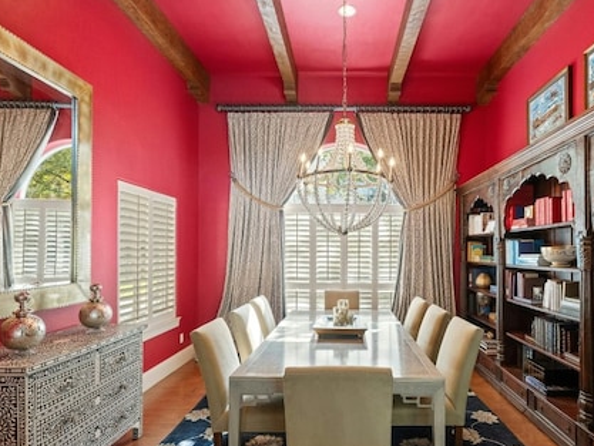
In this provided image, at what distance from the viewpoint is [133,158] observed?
4148mm

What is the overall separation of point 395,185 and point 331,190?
7.46 feet

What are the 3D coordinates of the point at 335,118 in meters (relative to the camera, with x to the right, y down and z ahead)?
(0.51, -1.31, 5.47)

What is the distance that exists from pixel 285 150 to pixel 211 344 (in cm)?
343

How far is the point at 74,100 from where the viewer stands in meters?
3.25

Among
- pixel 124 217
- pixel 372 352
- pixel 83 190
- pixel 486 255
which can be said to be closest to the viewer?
pixel 372 352

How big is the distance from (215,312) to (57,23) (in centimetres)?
346

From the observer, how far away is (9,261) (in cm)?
257

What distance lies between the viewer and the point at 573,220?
9.20 ft

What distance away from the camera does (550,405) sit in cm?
285

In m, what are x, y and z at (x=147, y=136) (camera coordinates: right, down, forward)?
(-1.44, -0.84, 4.42)

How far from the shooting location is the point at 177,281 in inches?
199

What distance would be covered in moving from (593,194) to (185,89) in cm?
450

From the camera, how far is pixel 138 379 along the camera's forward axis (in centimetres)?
314

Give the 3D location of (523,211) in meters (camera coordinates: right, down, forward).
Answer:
(2.14, -0.11, 3.83)

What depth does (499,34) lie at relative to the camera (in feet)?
14.2

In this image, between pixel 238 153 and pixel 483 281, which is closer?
pixel 483 281

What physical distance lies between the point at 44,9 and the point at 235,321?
2382 millimetres

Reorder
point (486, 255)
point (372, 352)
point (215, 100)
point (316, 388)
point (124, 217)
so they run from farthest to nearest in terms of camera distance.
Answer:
1. point (215, 100)
2. point (486, 255)
3. point (124, 217)
4. point (372, 352)
5. point (316, 388)

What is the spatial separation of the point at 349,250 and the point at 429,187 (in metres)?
1.28

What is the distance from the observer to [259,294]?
5282 mm

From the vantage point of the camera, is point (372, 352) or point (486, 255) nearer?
point (372, 352)

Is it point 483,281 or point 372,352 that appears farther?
point 483,281
